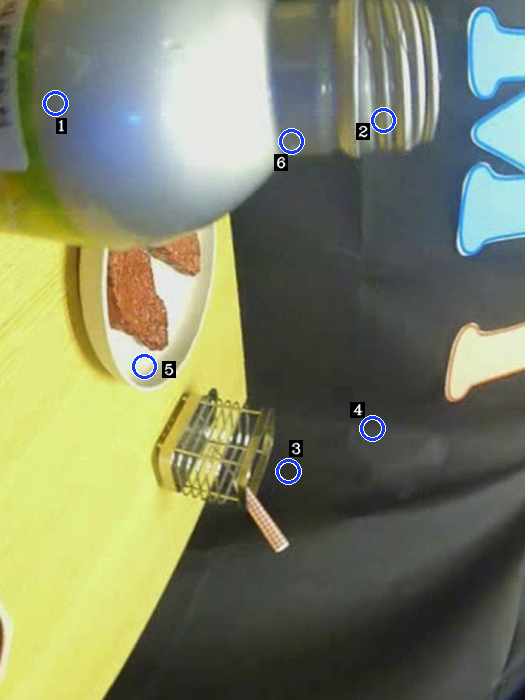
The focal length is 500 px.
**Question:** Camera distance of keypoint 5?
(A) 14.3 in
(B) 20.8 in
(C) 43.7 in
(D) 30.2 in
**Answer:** (A) 14.3 in

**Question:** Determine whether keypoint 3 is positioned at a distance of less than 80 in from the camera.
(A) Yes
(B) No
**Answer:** (A) Yes

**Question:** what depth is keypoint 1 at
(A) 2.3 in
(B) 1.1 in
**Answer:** (A) 2.3 in

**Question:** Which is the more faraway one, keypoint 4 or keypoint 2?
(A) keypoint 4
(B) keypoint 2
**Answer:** (A) keypoint 4

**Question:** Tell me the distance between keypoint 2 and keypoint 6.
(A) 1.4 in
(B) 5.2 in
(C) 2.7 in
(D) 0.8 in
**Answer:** (D) 0.8 in

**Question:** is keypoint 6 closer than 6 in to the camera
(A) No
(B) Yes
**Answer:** (B) Yes

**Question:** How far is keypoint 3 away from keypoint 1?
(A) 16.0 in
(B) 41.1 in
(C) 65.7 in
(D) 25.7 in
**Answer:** (B) 41.1 in

